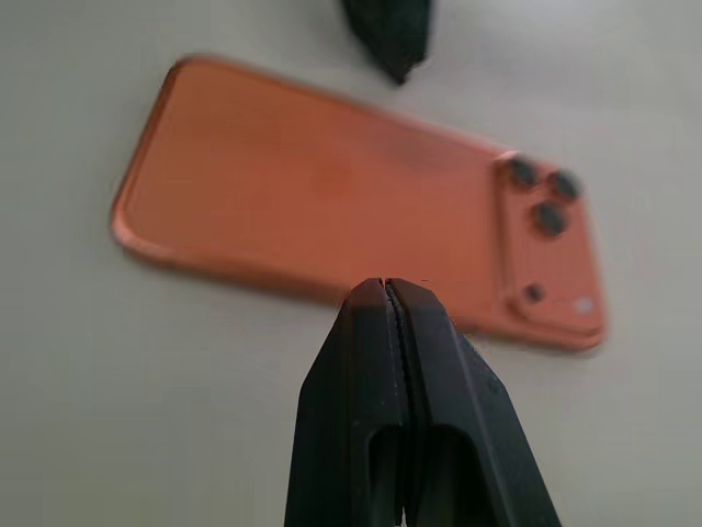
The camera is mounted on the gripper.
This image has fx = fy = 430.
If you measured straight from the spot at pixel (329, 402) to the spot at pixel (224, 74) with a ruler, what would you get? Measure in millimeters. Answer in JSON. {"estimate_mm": 127}
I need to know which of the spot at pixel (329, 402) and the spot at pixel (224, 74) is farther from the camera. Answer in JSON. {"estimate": "spot at pixel (224, 74)"}
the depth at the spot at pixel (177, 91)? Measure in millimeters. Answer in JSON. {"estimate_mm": 139}
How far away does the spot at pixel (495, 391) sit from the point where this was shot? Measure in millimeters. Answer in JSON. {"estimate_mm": 64}
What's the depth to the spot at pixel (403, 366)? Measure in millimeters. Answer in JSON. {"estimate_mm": 66}
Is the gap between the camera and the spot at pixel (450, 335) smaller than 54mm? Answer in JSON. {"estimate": false}
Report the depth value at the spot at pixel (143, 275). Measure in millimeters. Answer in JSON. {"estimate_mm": 119}
